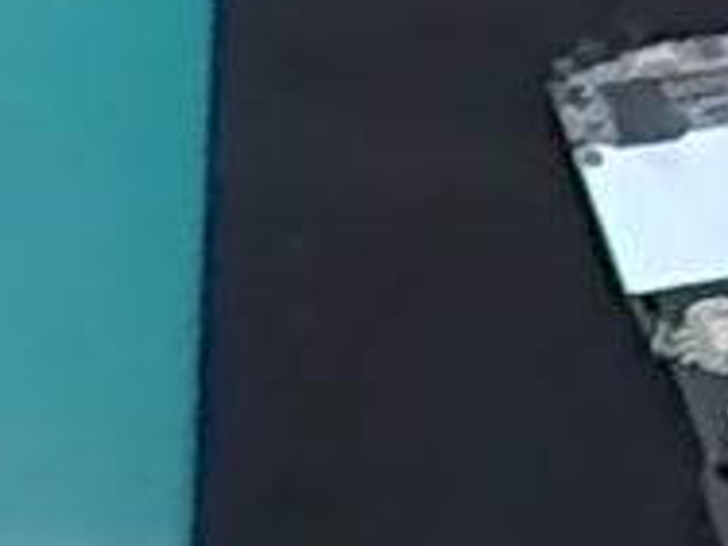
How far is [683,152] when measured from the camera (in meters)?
0.45

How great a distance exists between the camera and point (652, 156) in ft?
1.48

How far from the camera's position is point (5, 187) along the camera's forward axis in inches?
19.50

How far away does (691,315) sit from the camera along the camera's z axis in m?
0.43

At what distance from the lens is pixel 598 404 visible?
43.1cm

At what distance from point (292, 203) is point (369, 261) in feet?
0.06

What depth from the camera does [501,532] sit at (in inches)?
16.60

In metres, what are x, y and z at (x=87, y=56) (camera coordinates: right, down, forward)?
(-0.065, -0.051, 0.517)

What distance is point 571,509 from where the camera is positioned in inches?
16.65

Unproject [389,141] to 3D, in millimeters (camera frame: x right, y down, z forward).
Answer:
(5, -27, 448)

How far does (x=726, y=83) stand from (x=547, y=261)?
0.06m

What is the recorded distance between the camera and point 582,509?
1.388ft

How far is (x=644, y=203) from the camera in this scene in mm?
446

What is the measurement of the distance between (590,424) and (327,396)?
5.0 cm

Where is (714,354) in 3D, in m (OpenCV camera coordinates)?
(0.066, 0.015, 0.432)
